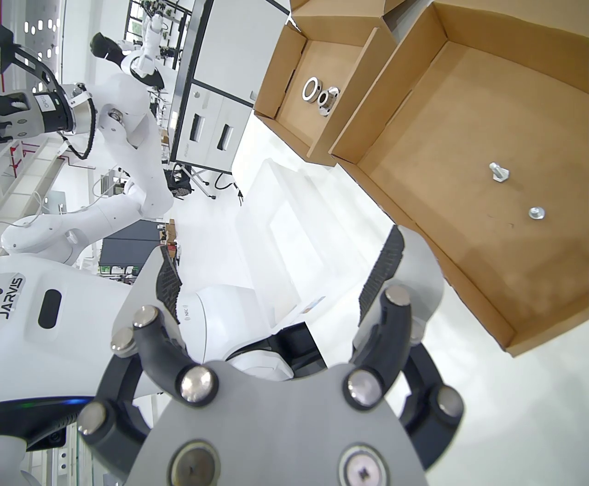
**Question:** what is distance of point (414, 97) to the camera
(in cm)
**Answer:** 30

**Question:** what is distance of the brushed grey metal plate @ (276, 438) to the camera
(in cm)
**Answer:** 5

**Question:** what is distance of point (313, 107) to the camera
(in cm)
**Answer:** 49

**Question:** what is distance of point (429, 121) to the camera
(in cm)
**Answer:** 29

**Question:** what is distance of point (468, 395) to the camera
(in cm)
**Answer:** 23

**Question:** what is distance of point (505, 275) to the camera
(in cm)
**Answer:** 21

